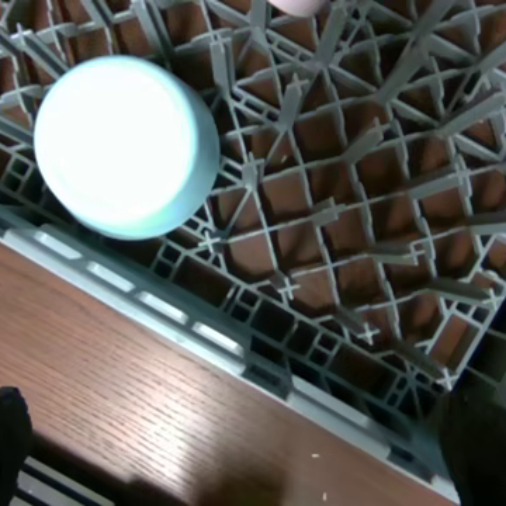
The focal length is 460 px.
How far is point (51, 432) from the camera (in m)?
0.36
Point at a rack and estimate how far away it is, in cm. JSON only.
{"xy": [367, 281], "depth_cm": 34.9}
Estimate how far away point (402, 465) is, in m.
0.25
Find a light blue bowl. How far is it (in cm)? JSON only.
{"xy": [128, 145], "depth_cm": 26.5}
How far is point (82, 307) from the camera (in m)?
0.36
